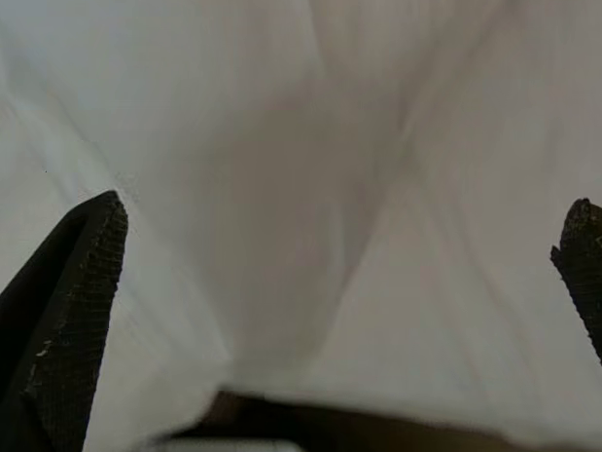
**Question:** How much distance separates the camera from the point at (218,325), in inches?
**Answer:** 12.5 inches

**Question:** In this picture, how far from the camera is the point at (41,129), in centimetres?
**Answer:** 29.7 centimetres

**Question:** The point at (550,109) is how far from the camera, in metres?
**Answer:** 0.317 metres

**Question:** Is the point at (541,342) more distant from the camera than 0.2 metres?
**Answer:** yep

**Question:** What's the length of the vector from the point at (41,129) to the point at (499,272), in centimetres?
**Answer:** 23.8 centimetres

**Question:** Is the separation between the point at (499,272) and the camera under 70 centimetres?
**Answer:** yep

